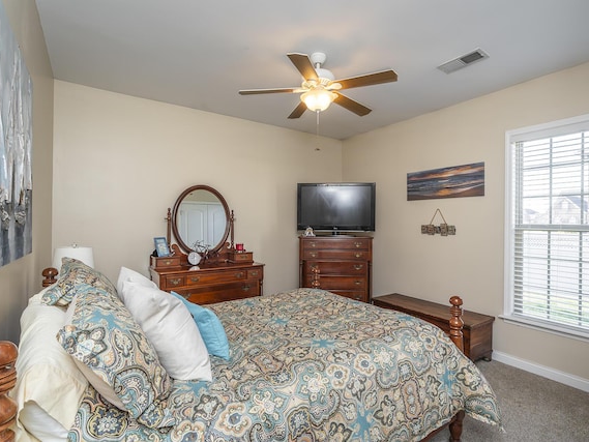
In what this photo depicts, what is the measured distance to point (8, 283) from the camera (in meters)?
1.54

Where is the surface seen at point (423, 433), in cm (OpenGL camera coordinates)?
(69, -114, -166)

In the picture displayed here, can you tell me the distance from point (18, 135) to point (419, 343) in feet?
7.39

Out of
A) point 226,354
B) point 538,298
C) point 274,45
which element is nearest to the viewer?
point 226,354

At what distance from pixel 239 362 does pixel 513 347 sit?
2.90 meters

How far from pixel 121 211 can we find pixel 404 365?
121 inches

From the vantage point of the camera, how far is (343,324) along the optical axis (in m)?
2.01

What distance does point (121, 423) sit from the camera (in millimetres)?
1113

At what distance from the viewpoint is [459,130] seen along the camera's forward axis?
348 cm

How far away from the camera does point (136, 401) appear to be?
1079 millimetres

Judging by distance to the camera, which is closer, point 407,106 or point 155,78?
point 155,78

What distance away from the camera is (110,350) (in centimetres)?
106

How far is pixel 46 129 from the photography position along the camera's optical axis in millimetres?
2593

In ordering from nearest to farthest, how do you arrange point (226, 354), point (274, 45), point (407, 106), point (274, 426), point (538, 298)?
point (274, 426) → point (226, 354) → point (274, 45) → point (538, 298) → point (407, 106)

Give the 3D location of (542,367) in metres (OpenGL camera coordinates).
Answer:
(2.29, -1.35, -2.81)

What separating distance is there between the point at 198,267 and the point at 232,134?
177 cm

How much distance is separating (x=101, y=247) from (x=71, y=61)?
1708mm

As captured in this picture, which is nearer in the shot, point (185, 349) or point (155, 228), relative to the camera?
point (185, 349)

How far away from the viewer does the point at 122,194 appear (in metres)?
3.40

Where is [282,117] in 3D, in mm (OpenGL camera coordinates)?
(-155, 1333, -4077)

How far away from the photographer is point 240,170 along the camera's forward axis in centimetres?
415

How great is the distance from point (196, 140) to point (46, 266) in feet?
6.40
